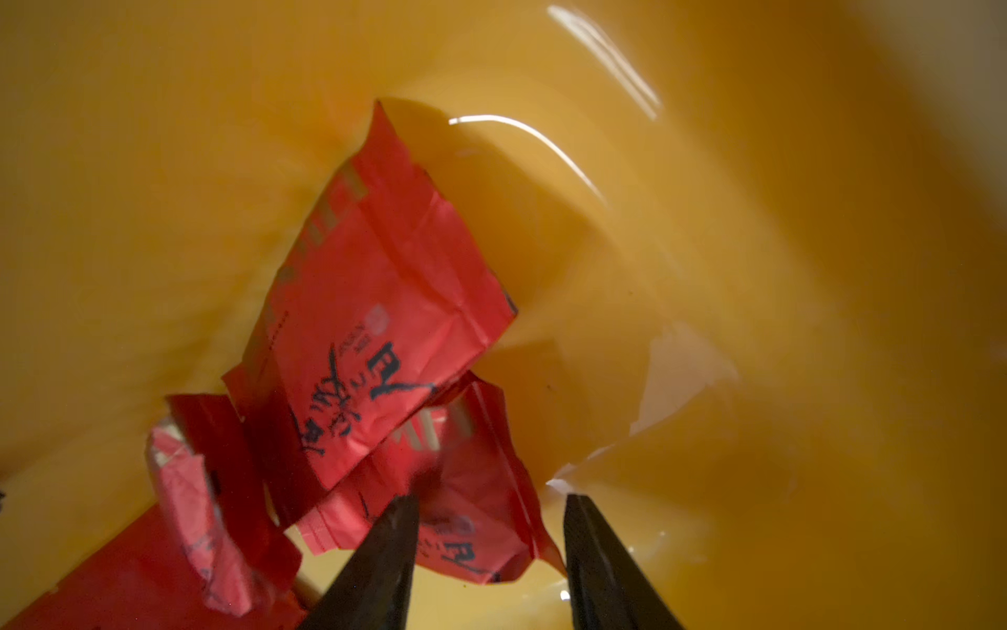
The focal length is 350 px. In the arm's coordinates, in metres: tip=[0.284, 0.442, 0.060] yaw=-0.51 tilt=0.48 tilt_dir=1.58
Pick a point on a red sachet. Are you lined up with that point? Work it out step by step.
Red sachet: pixel (446, 458)
Going straight down, the gripper lands at: (495, 516)
Gap right in the picture ≈ -0.012 m
Gap up in the picture ≈ 0.016 m
Picture right, in the arm's axes = (cos(yaw), sin(yaw)) = (cos(-0.51), sin(-0.51)) = (0.873, -0.488)
Picture up, in the arm's axes = (-sin(yaw), cos(yaw)) = (0.488, 0.873)
Move = gap right × picture right + gap up × picture up = -0.012 × (0.873, -0.488) + 0.016 × (0.488, 0.873) = (-0.003, 0.020) m
Goal = tip + move = (0.284, 0.442) + (-0.003, 0.020) = (0.281, 0.462) m
Distance to move = √((-0.003)² + 0.020²) = 0.02022 m
Lined up (within 0.02 m)? 0.02022 ≥ 0.02, so no
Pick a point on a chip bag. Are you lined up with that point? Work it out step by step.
Chip bag: pixel (243, 556)
Going straight down, the gripper lands at: (495, 516)
Gap right in the picture ≈ -0.061 m
Gap up in the picture ≈ -0.006 m
Picture right, in the arm's axes = (cos(yaw), sin(yaw)) = (cos(-0.51), sin(-0.51)) = (0.873, -0.488)
Picture up, in the arm's axes = (-sin(yaw), cos(yaw)) = (0.488, 0.873)
Move = gap right × picture right + gap up × picture up = -0.061 × (0.873, -0.488) + (-0.006) × (0.488, 0.873) = (-0.056, 0.025) m
Goal = tip + move = (0.284, 0.442) + (-0.056, 0.025) = (0.228, 0.467) m
Distance to move = √((-0.056)² + 0.025²) = 0.061 m
Lined up (within 0.02 m)? 0.061 ≥ 0.02, so no
